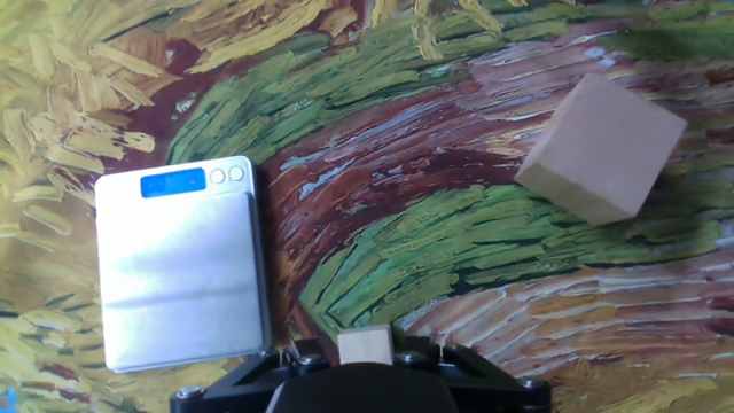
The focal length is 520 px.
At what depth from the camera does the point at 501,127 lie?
33.9cm

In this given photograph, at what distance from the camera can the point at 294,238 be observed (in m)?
0.340

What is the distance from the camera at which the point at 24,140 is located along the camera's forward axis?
362 millimetres

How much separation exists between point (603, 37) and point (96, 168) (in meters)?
0.350

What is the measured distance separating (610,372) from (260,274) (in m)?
0.222

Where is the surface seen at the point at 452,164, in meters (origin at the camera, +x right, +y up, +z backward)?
(0.054, 0.024, -0.338)

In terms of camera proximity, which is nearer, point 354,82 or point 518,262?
point 518,262

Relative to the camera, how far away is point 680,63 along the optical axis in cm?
33.5

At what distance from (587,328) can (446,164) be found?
0.133 metres

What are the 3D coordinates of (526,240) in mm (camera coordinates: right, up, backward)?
(99, -25, -328)

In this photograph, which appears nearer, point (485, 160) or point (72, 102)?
point (485, 160)

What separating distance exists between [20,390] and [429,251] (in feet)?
0.929

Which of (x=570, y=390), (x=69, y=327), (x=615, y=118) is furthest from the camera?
(x=69, y=327)

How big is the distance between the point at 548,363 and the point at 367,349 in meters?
0.113

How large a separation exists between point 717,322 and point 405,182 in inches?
8.14

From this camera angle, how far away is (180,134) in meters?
0.354

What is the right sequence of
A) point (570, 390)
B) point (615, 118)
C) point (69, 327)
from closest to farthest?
point (615, 118) → point (570, 390) → point (69, 327)

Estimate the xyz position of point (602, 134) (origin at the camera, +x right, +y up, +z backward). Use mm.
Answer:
(122, 35, -274)

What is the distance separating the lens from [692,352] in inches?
12.30

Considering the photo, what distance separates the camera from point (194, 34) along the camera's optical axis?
363 millimetres

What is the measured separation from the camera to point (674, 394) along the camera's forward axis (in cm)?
31.0

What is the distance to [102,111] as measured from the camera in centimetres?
36.0

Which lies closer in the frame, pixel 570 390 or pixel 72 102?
pixel 570 390
